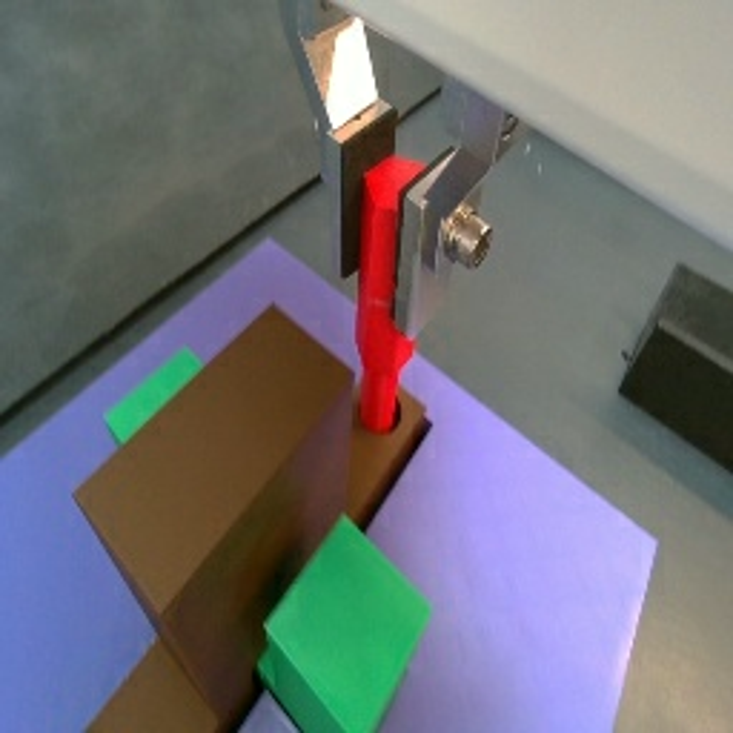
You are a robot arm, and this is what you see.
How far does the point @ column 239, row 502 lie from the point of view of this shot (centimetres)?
9.5 cm
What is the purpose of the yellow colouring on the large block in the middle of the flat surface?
The large block is brown rather than yellow, and the photograph does not show a purpose for its colour.
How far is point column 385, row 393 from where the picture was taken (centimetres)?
17.9 cm
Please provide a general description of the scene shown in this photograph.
A metal gripper holds a slender red object whose lower end is at a hole in a brown structure. The brown structure and some green blocks rest on a flat, purple-blue surface. The surroundings are grey, and a dark, box-like object is visible at the right.
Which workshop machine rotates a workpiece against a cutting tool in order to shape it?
A lathe.
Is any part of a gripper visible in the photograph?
Yes, its metal jaws are.
